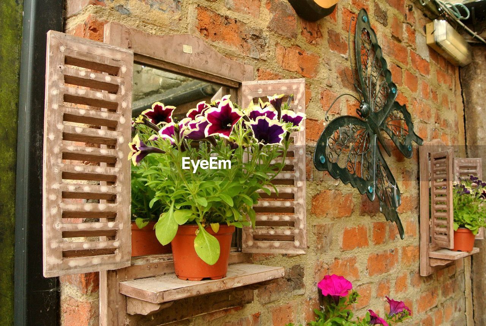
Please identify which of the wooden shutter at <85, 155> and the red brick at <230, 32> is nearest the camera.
wooden shutter
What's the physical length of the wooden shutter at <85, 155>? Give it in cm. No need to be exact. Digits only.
40
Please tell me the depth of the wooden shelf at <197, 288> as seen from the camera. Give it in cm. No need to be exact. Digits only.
114
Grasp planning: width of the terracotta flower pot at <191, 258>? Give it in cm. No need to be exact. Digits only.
11
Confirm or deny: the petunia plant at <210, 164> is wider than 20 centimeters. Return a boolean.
True
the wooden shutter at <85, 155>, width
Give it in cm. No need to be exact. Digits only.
14
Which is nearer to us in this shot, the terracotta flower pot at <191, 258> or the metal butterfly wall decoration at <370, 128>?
terracotta flower pot
